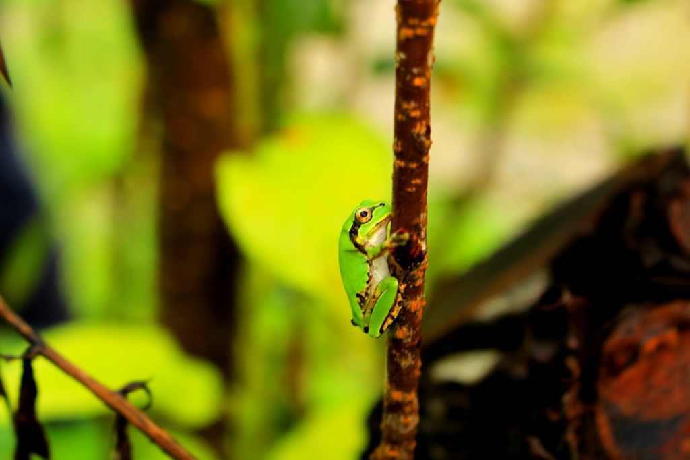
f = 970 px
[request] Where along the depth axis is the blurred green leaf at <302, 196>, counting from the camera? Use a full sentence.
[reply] The blurred green leaf at <302, 196> lies at roughly 29.2 cm from the camera.
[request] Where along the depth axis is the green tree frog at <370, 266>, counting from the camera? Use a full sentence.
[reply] The green tree frog at <370, 266> lies at roughly 22.7 cm from the camera.
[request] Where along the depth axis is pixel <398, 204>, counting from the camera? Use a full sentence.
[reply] Pixel <398, 204> lies at roughly 16.4 cm from the camera.
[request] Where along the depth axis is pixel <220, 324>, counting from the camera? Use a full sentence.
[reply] Pixel <220, 324> lies at roughly 37.1 cm from the camera.
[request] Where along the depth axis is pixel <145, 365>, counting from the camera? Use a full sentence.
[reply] Pixel <145, 365> lies at roughly 29.9 cm from the camera.
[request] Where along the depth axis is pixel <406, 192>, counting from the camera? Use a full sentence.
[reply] Pixel <406, 192> lies at roughly 16.2 cm from the camera.
